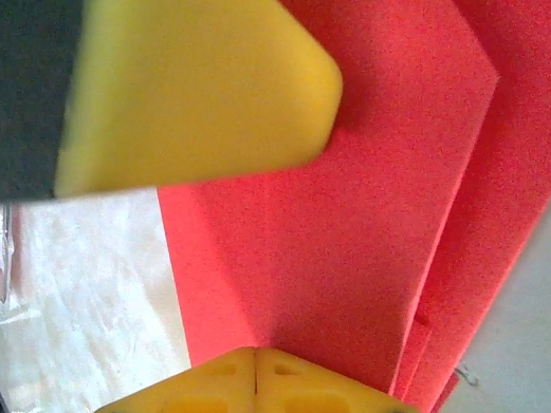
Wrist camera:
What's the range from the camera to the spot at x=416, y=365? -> 0.071 metres
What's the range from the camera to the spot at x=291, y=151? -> 0.061 metres
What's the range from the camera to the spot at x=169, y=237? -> 0.114 metres
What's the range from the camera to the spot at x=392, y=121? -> 0.068 metres
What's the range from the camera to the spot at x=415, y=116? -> 0.066 metres
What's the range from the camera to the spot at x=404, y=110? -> 0.067 metres
